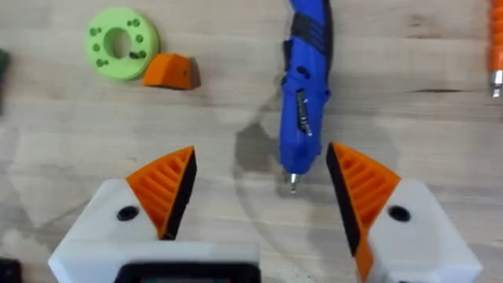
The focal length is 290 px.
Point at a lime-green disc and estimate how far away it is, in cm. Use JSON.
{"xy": [118, 20], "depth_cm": 34.9}
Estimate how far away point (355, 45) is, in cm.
33.9
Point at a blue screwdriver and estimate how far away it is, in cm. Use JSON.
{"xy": [308, 47], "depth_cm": 30.9}
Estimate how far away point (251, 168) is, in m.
0.369
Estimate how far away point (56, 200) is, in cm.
40.9
